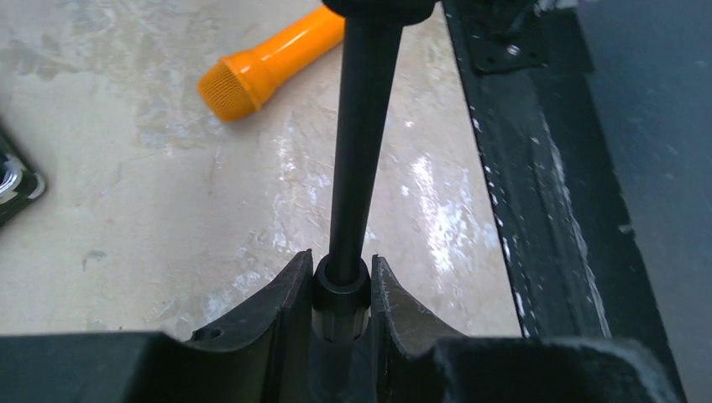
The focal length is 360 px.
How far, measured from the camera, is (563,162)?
12.37 inches

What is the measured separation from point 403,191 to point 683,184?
0.246m

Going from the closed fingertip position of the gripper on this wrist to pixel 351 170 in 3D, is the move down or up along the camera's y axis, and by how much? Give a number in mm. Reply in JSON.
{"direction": "up", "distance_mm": 33}

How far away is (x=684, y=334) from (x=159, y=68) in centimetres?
50.2

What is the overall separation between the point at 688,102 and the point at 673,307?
0.620 ft

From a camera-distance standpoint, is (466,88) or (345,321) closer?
(345,321)

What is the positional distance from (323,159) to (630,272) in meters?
0.273

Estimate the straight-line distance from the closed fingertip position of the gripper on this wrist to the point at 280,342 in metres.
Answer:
0.071

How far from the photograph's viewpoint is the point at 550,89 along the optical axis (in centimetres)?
32.9

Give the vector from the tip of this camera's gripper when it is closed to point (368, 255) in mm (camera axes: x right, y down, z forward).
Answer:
(13, 18, 150)

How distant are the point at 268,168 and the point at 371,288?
0.214 m

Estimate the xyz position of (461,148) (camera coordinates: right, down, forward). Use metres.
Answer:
(0.089, -0.050, 0.322)

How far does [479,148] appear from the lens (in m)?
0.321

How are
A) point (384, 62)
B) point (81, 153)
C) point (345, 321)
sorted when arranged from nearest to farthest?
point (384, 62) → point (345, 321) → point (81, 153)

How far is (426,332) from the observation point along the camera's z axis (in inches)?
2.93

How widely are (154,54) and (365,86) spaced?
1.103 ft

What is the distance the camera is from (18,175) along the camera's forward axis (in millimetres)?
269

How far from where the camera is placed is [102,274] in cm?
28.9

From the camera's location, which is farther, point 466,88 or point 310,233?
point 466,88

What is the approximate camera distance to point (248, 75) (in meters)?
0.285

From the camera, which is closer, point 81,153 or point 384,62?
point 384,62

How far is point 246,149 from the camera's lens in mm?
315

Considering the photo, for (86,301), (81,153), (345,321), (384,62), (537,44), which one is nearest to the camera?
(384,62)

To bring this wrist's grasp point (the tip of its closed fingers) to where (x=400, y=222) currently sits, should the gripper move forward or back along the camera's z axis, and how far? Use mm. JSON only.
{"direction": "forward", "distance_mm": 158}

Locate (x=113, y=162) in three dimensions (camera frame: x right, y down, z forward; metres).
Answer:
(-0.214, -0.036, 0.309)

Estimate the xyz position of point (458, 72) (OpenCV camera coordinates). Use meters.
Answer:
(0.091, -0.124, 0.339)

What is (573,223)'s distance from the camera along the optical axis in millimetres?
304
